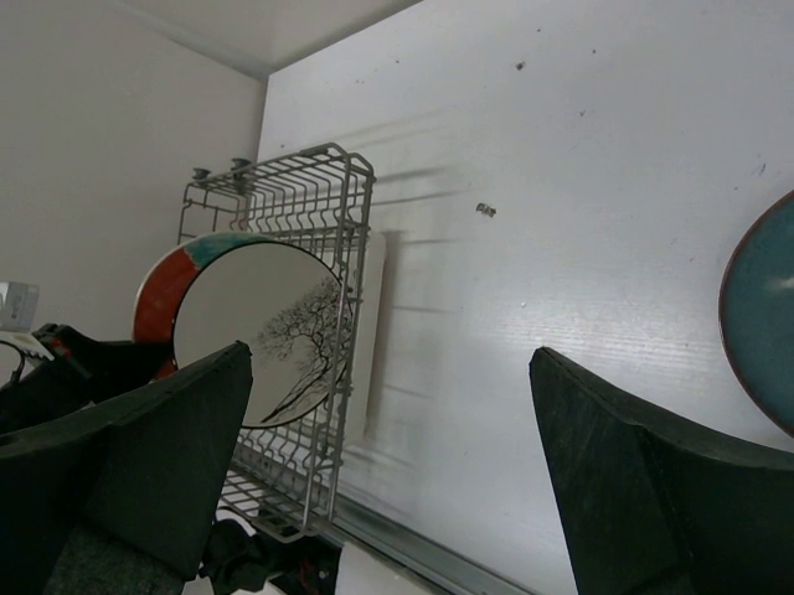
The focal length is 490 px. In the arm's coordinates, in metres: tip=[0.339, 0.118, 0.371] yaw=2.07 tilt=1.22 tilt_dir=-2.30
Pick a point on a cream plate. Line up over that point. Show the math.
Cream plate: pixel (267, 327)
Spot straight below the gripper: (692, 383)
Offset right in the image ≈ -0.391 m
Offset up in the image ≈ 0.067 m
Image right, in the arm's axes = (cos(yaw), sin(yaw)) = (cos(2.07), sin(2.07)) = (-0.479, 0.878)
Image up, in the arm's axes = (-sin(yaw), cos(yaw)) = (-0.878, -0.479)
Move = offset right · image right + offset up · image up = -0.391 · (-0.479, 0.878) + 0.067 · (-0.878, -0.479) = (0.128, -0.375) m
Goal = tip + move = (0.339, 0.118) + (0.128, -0.375) = (0.467, -0.257) m
Length of the move = √(0.128² + (-0.375)²) = 0.396 m
Lined up already (within 0.02 m)? 0.396 ≥ 0.02, so no
